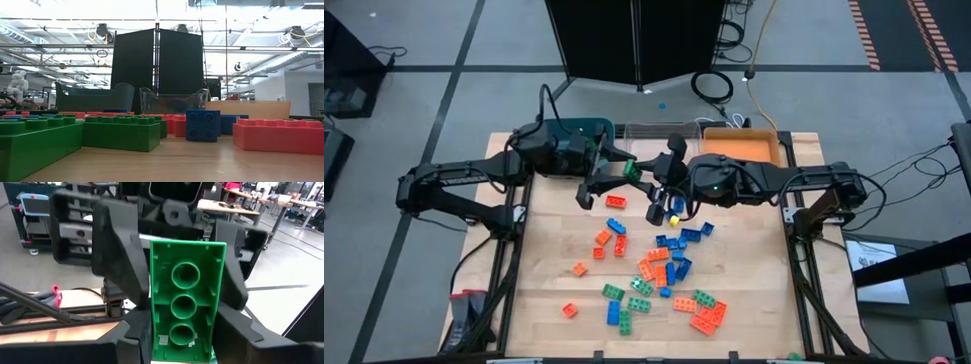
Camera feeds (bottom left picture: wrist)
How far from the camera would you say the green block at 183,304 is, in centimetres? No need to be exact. ~9 centimetres
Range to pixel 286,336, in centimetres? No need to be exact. ~150 centimetres
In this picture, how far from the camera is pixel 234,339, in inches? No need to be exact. ~3 inches
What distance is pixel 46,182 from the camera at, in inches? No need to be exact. ~81 inches
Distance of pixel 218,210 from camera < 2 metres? nope
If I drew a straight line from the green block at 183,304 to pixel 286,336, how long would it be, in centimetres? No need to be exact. ~182 centimetres
